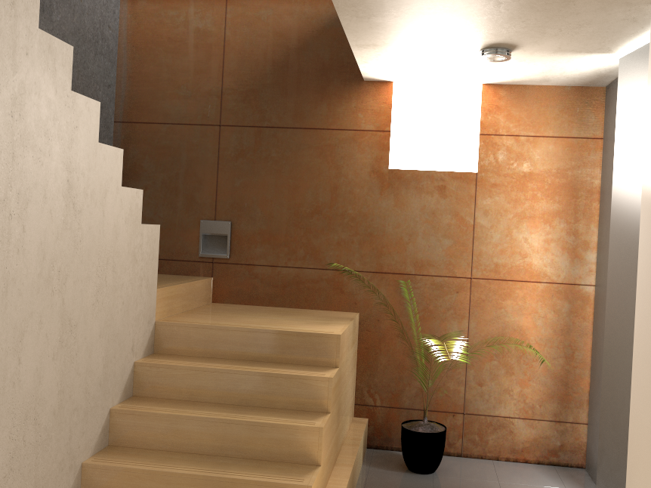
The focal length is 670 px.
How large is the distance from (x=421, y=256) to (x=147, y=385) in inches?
78.4

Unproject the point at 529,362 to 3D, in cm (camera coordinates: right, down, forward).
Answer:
(136, 79, 445)

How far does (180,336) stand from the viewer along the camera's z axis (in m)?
3.77

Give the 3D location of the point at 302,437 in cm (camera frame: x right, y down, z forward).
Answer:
(-11, 90, 316)

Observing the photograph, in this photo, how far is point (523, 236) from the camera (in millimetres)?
4447

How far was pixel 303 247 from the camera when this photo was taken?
4673mm

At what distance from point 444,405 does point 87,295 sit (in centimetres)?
256

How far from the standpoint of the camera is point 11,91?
94.0 inches

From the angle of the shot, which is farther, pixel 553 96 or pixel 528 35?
pixel 553 96

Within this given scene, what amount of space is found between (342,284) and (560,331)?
149 cm

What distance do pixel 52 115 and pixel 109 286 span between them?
903 mm

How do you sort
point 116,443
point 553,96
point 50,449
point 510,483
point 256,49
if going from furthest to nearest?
1. point 256,49
2. point 553,96
3. point 510,483
4. point 116,443
5. point 50,449

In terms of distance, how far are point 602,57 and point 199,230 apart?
9.30 feet

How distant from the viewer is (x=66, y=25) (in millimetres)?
4168

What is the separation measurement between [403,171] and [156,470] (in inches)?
98.8

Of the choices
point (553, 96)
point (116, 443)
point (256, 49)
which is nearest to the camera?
point (116, 443)

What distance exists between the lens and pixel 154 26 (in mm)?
4810

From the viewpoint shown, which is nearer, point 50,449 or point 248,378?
point 50,449

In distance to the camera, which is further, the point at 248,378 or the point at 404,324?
the point at 404,324

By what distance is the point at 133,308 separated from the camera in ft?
11.5

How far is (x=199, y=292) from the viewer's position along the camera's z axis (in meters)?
4.49

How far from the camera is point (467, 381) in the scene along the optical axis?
14.8ft

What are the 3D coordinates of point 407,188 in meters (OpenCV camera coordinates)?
(0.56, -0.38, 4.56)
